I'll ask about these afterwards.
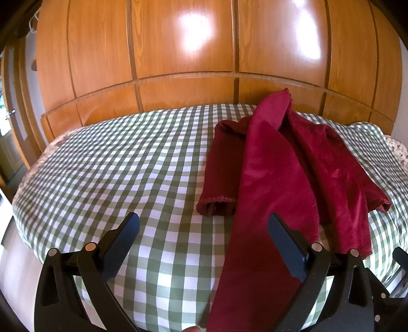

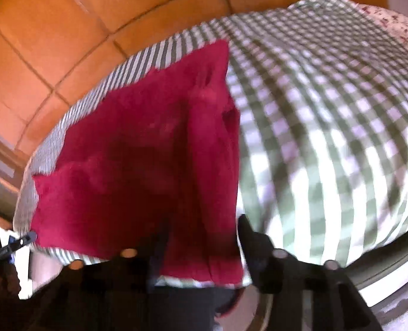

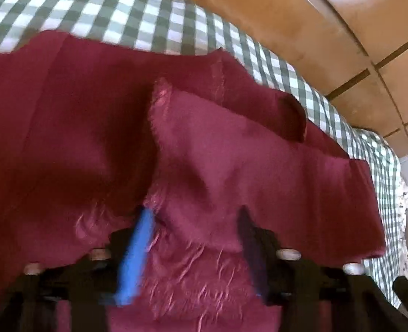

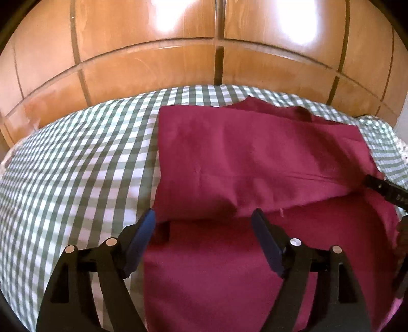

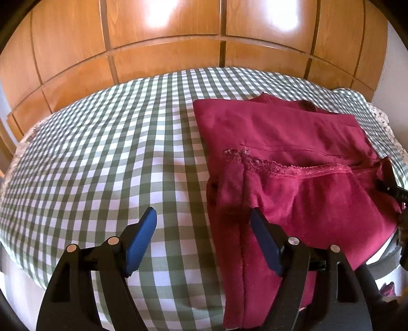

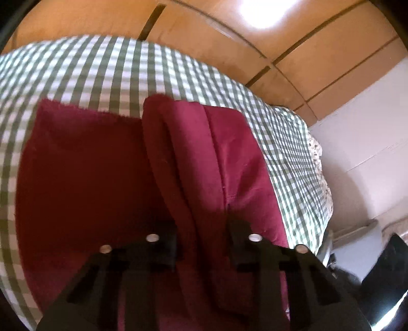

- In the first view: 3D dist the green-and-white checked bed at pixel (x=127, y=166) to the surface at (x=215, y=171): 19.1 cm
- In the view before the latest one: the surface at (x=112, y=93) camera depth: 39.7 cm
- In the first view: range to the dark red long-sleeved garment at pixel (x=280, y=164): 20.6 cm
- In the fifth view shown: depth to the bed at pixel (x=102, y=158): 23.1 cm
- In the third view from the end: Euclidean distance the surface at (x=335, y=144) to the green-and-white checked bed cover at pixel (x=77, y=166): 39.0 cm
